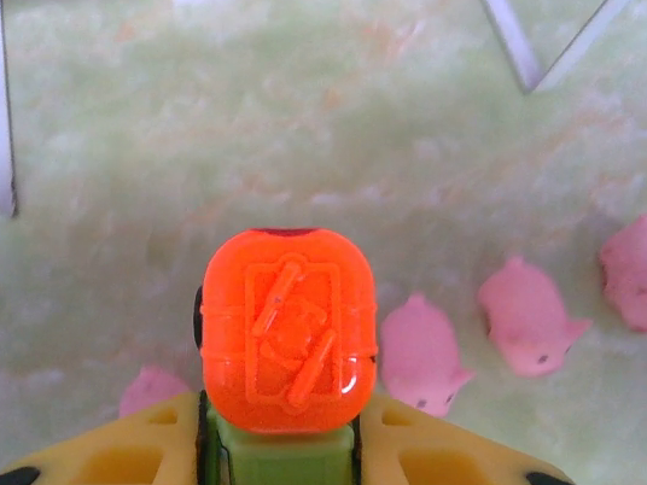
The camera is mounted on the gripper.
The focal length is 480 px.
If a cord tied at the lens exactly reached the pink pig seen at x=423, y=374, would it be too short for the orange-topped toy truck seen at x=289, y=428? no
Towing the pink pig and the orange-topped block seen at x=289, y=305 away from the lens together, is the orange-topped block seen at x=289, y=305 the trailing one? yes
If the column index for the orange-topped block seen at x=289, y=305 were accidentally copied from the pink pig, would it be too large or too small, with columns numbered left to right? too large
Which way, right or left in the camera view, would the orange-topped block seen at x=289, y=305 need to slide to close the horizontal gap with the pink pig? right
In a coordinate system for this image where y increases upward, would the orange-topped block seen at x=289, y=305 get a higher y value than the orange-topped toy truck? yes
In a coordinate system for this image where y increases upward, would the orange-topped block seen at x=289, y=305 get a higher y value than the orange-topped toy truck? yes
